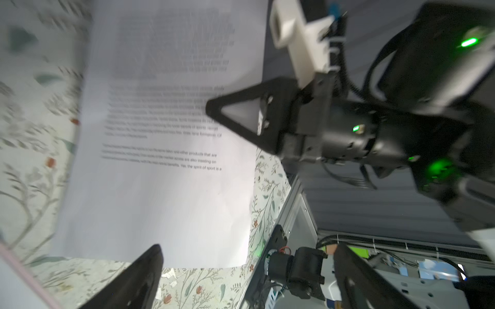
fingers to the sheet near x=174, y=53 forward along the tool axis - 160 mm.
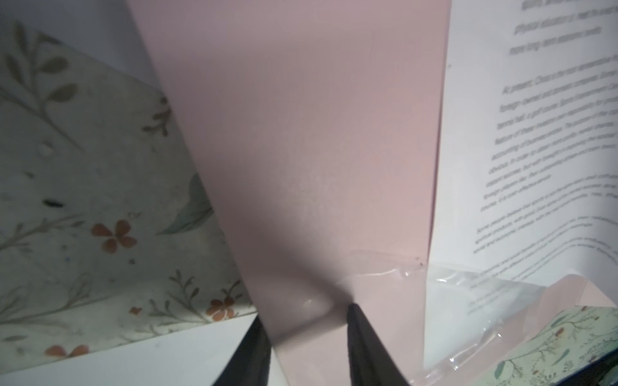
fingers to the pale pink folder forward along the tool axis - 9 mm.
